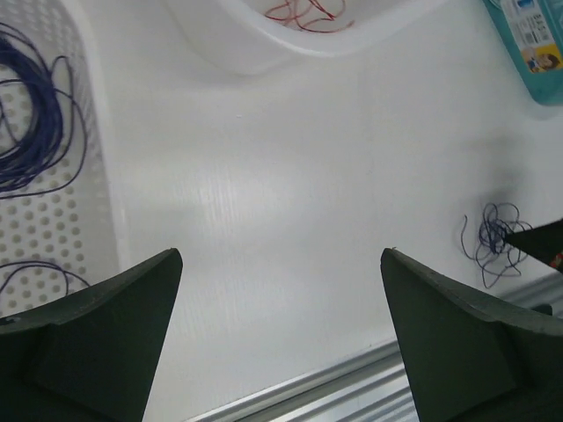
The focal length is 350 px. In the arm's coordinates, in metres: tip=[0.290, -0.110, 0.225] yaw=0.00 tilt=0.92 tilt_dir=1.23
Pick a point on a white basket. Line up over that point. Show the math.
White basket: pixel (63, 228)
Going straight down, the gripper lands at: (194, 225)
Offset right in the image ≈ -0.113 m
Offset up in the image ≈ 0.001 m
Image right, in the arm's axes = (cos(yaw), sin(yaw)) = (cos(0.00), sin(0.00)) = (1.000, 0.000)
Image up, in the arm's axes = (-sin(yaw), cos(yaw)) = (0.000, 1.000)
Move = offset right × image right + offset up × image up = -0.113 × (1.000, 0.000) + 0.001 × (0.000, 1.000) = (-0.113, 0.001) m
Target = tip + move = (0.290, -0.110) + (-0.113, 0.001) = (0.177, -0.109) m
Distance to move = √((-0.113)² + 0.001²) = 0.113 m
Lined up before moving (within 0.02 m)? 0.113 ≥ 0.02, so no
